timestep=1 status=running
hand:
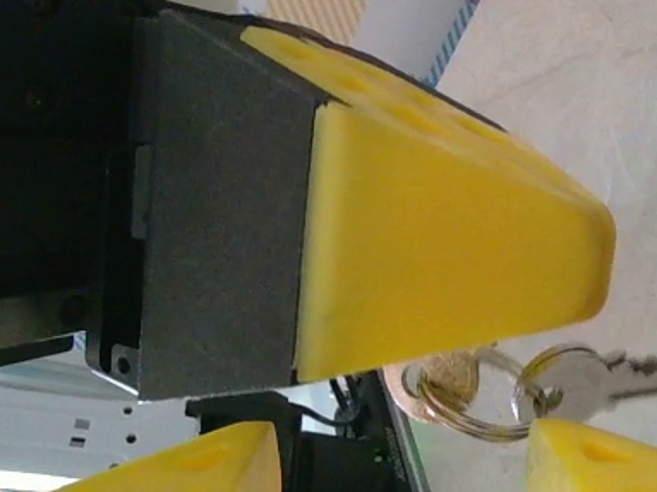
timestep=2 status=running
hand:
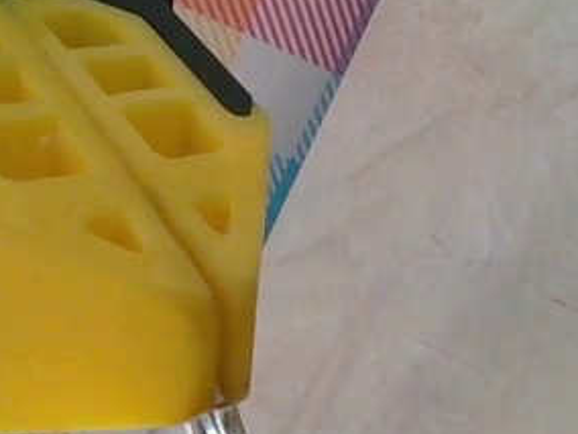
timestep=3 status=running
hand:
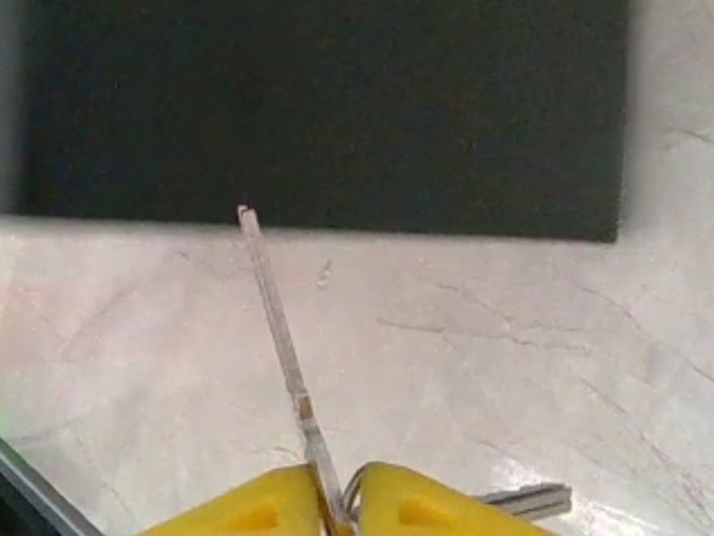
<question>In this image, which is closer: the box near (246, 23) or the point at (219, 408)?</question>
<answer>box near (246, 23)</answer>
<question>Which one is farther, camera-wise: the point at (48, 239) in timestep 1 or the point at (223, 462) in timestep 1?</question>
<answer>point at (48, 239) in timestep 1</answer>
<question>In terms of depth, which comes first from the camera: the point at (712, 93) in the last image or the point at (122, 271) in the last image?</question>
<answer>point at (712, 93) in the last image</answer>
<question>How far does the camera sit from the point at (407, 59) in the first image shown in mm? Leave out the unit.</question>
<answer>651</answer>
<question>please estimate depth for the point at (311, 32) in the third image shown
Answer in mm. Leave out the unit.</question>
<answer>144</answer>
